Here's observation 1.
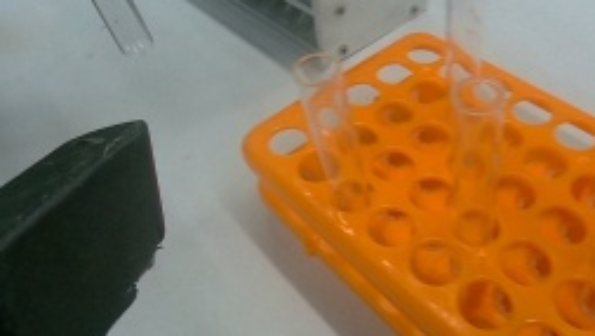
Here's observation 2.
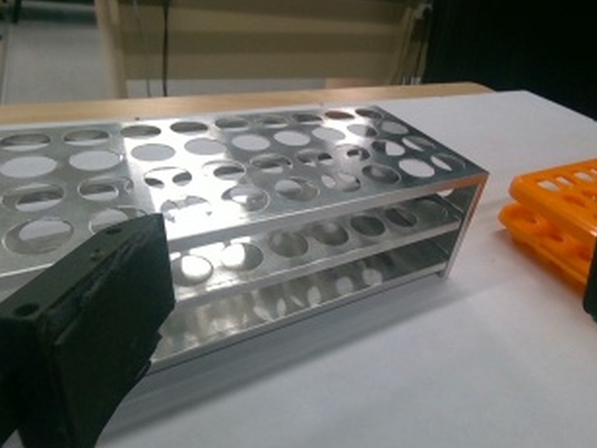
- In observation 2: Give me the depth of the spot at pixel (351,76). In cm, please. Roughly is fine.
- 186 centimeters
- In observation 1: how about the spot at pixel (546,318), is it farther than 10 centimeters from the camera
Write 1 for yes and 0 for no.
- 1
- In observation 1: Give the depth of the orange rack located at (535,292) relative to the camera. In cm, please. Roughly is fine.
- 16 centimeters
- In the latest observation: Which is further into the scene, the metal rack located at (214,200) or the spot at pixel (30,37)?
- the spot at pixel (30,37)
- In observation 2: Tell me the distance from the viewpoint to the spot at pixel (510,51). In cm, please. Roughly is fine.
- 128 centimeters
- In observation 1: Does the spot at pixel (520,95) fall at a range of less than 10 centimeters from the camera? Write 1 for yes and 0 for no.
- 0
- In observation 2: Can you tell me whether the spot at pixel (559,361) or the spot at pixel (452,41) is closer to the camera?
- the spot at pixel (559,361)
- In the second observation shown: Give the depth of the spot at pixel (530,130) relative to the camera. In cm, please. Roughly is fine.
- 50 centimeters
